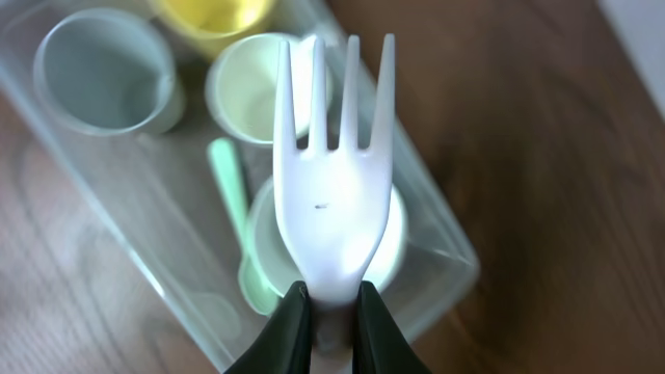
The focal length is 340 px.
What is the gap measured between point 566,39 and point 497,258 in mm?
251

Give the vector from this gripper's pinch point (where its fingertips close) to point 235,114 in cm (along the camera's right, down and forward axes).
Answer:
(-6.2, -8.2, 12.9)

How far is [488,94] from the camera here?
0.351 meters

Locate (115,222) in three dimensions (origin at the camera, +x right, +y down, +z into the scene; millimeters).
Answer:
(-185, 32, 290)

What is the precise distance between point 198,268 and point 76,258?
3.99 inches

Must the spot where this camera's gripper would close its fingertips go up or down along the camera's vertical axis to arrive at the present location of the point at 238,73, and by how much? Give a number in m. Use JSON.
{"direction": "up", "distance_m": 0.110}

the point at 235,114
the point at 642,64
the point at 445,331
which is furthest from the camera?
the point at 642,64

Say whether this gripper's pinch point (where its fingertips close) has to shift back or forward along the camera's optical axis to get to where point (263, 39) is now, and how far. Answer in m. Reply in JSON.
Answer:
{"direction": "forward", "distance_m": 0.130}

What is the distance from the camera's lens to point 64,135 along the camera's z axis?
0.284 meters

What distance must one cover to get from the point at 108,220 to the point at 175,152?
8.1cm

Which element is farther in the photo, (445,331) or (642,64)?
(642,64)

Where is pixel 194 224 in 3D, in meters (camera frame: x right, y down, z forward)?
(-0.120, 0.035, 0.301)

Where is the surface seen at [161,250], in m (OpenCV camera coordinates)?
(-0.148, 0.058, 0.297)

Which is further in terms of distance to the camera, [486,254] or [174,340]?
[486,254]

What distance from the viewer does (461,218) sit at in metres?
0.349

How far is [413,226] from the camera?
33.6cm

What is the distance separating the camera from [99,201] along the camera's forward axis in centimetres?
28.8

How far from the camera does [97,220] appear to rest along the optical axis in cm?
28.8

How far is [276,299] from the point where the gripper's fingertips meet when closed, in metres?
0.233

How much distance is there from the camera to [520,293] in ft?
1.185

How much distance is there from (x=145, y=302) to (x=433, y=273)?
27.3 centimetres

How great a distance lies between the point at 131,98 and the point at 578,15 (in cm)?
46.5

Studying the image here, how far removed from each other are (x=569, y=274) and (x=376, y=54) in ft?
1.051

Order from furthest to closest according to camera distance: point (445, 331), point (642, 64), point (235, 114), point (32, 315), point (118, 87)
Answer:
1. point (642, 64)
2. point (445, 331)
3. point (32, 315)
4. point (118, 87)
5. point (235, 114)

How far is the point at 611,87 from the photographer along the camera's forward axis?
1.236 feet

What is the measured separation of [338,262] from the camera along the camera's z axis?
85 mm

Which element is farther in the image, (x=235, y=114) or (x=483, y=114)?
(x=483, y=114)
